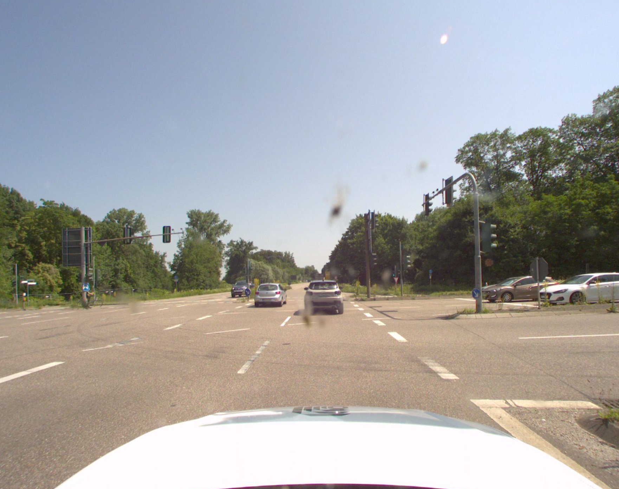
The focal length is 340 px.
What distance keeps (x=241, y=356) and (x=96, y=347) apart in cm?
398

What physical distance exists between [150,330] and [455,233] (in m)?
36.8

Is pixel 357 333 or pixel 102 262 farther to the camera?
pixel 102 262

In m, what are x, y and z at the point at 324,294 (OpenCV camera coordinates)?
(0.71, 2.15, 14.60)

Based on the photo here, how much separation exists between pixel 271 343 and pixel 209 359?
73.7 inches

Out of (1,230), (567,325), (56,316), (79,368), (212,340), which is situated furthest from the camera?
(1,230)

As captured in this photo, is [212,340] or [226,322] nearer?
[212,340]

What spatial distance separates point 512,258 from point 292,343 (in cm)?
3550

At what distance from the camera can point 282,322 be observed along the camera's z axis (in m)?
12.4

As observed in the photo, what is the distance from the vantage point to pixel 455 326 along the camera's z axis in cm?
1002

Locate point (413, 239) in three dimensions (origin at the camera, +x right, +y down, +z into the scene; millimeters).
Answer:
(15288, -582, 49704)

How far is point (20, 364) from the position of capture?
21.3 feet

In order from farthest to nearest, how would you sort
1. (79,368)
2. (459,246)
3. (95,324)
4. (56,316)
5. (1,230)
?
(1,230) > (459,246) > (56,316) > (95,324) > (79,368)

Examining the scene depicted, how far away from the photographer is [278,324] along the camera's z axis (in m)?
11.7

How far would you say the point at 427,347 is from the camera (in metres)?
7.18

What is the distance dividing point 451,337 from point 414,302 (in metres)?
13.9

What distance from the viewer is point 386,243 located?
50.0 meters

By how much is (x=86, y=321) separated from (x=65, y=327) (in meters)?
2.70

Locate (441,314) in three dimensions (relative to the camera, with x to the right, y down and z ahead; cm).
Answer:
(539, 282, 1352)

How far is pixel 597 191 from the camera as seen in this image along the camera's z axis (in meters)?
33.4

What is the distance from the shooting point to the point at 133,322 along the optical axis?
14.4m

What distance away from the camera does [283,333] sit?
9672 mm

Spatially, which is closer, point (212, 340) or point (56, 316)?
point (212, 340)
